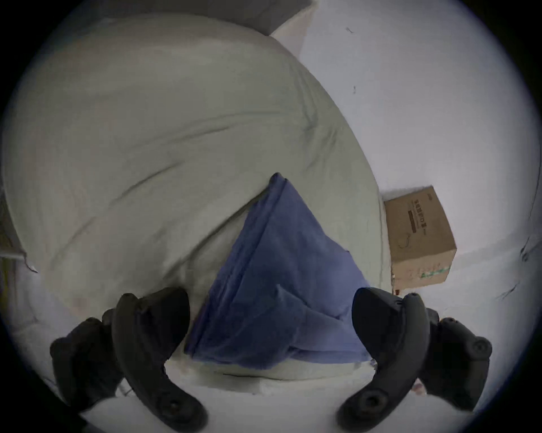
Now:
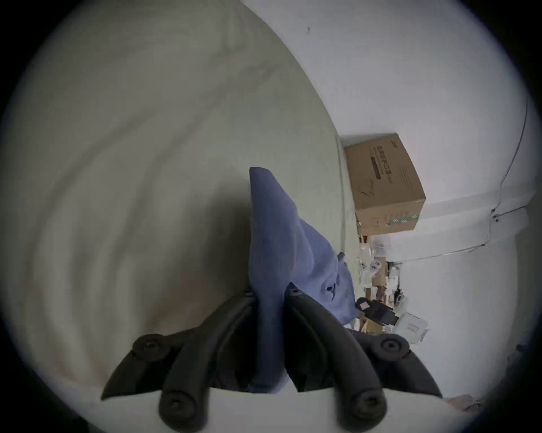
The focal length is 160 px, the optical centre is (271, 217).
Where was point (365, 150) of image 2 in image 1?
[403, 204]
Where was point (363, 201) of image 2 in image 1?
[399, 255]
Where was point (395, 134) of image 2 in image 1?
[431, 187]
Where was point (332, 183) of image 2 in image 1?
[375, 236]
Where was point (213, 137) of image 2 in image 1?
[315, 199]
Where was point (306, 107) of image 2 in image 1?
[357, 168]
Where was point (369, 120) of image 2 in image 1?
[407, 175]
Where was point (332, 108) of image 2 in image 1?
[374, 163]
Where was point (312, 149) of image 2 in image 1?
[362, 207]
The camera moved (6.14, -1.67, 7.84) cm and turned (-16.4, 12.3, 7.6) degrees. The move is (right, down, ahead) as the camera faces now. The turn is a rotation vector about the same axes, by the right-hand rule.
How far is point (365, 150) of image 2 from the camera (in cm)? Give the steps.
In image 1: (403, 204)
Lens distortion: too large to triangulate
Estimated depth ≈ 105.1 cm
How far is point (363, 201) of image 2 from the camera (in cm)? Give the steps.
In image 1: (399, 255)
Lens distortion: too large to triangulate
Estimated depth ≈ 92.8 cm
